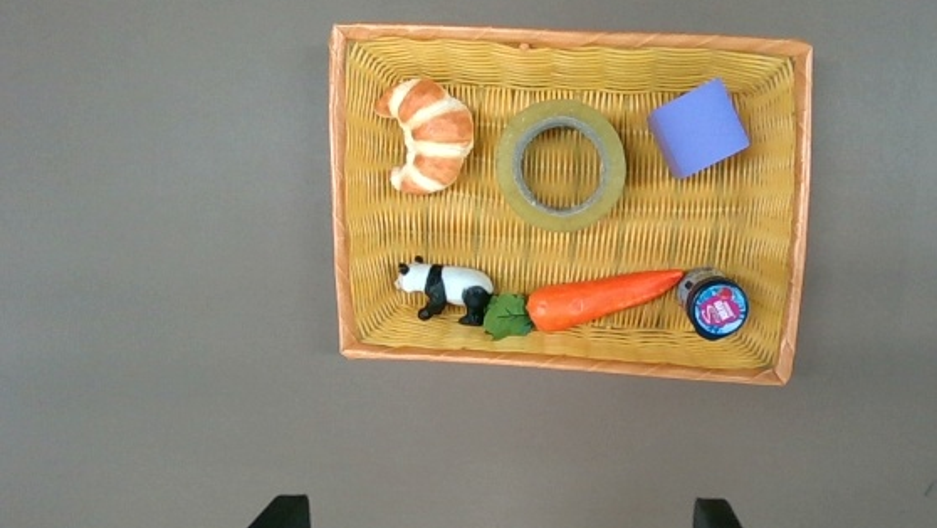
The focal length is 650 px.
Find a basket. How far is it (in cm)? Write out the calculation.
Pixel: (732, 217)
Endpoints: (333, 193), (807, 212)
Size in the image = sqrt((807 - 333)^2 + (212 - 193)^2) = 474 px
Physical size: about 40.0 cm
Distance from the camera = focal length * physical size / size in the image = 650 * 40.0 / 474 = 54.9 cm
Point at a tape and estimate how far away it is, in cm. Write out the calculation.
Pixel: (549, 115)
Endpoints: (560, 100), (560, 231)
Size in the image = 231 - 100 = 131 px
Physical size: about 11.1 cm
Distance from the camera = focal length * physical size / size in the image = 650 * 11.1 / 131 = 55.1 cm
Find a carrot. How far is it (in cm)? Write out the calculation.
Pixel: (558, 308)
Endpoints: (528, 312), (670, 288)
Size in the image = sqrt((670 - 528)^2 + (312 - 288)^2) = 144 px
Physical size: about 13.2 cm
Distance from the camera = focal length * physical size / size in the image = 650 * 13.2 / 144 = 59.6 cm
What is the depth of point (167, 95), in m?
0.619
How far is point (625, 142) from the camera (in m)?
0.598
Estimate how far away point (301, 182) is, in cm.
62.4
